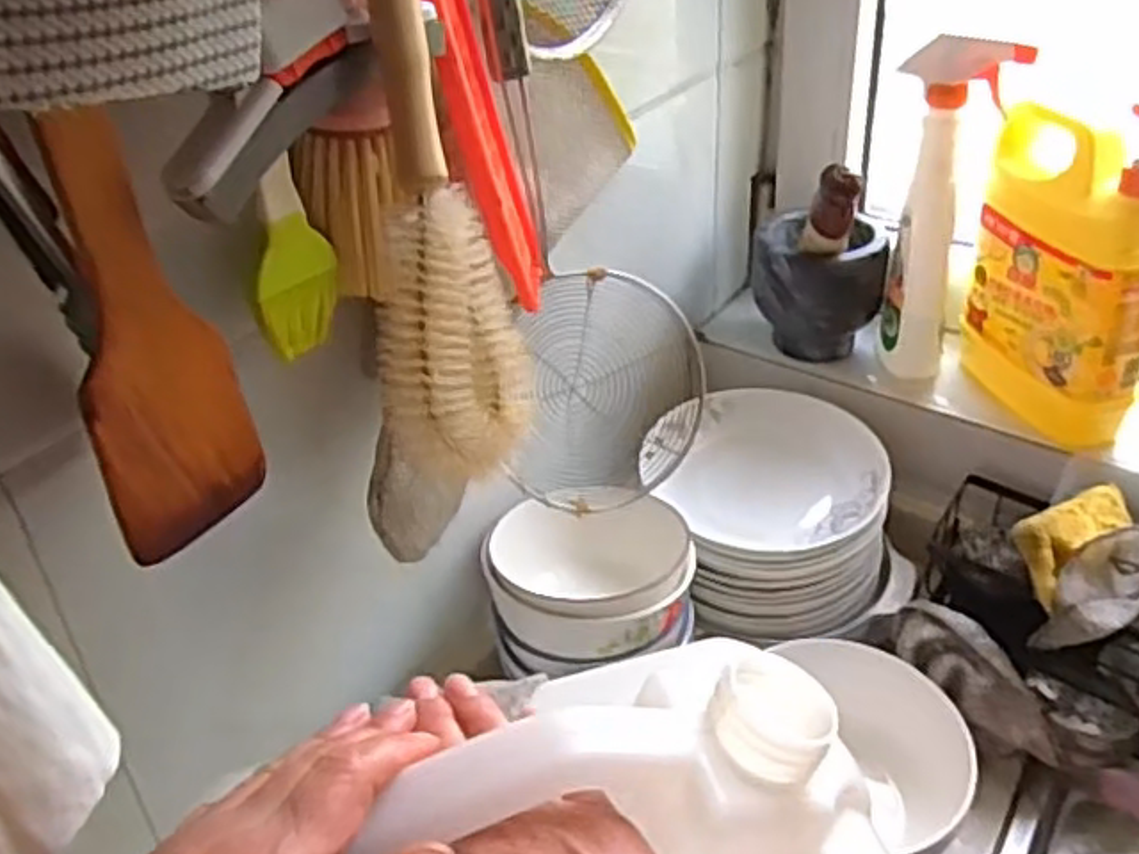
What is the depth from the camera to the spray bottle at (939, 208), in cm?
74.9
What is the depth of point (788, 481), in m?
0.738
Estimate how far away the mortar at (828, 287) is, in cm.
82.8
